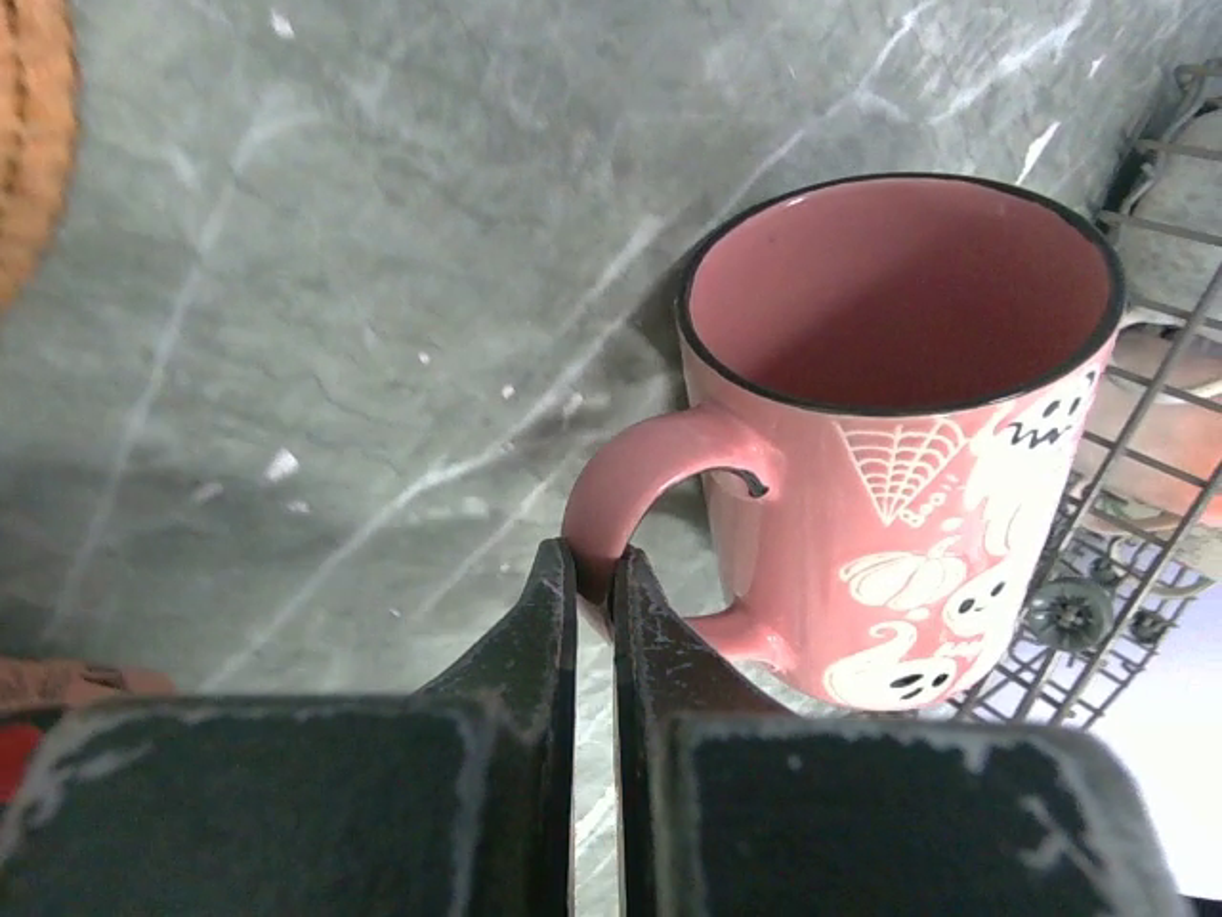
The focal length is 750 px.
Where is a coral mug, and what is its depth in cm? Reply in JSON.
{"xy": [898, 339], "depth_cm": 18.7}
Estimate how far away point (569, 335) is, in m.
0.168
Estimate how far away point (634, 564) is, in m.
0.132
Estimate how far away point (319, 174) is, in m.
0.118
